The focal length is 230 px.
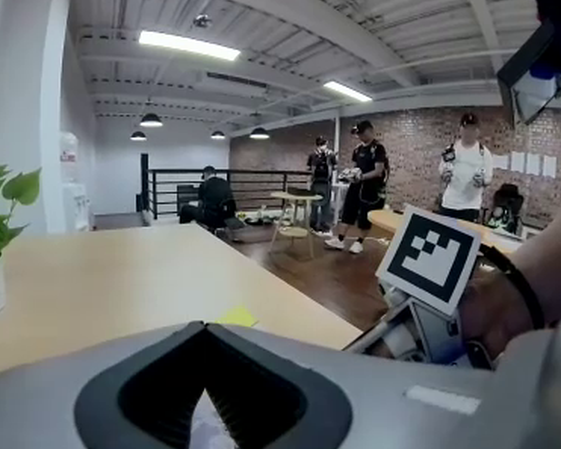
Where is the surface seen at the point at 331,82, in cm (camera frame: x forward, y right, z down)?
(337.5, 92.8, -219.6)

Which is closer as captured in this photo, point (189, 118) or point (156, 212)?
point (156, 212)

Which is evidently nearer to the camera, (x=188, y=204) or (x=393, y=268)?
(x=393, y=268)

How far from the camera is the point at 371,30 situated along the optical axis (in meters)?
2.666

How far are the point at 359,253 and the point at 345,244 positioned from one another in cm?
38.7

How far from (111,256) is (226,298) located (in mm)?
358

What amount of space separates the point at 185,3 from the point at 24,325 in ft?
10.609

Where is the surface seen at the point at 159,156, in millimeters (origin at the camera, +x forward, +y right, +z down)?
(4342, -2574, -1527)

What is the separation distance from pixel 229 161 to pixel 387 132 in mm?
3515

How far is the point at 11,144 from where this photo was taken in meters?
0.592

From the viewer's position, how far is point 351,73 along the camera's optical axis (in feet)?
12.495

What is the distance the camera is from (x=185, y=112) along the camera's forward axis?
174.34 inches

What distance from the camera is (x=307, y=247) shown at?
318.4 cm

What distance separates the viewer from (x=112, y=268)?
435mm

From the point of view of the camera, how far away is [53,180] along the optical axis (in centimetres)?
97.1

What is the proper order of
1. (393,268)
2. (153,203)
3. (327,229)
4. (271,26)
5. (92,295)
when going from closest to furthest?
(393,268)
(92,295)
(271,26)
(153,203)
(327,229)

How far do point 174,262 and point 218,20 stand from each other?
3.263m

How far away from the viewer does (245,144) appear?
514.7 centimetres

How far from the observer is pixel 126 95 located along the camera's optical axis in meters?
3.515

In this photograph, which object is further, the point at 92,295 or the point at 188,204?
the point at 188,204

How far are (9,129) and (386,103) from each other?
5.691 meters

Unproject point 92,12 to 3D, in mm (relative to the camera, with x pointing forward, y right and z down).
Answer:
(1422, -1962, -2599)

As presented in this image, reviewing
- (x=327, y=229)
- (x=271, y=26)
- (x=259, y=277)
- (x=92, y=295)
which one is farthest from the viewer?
(x=327, y=229)
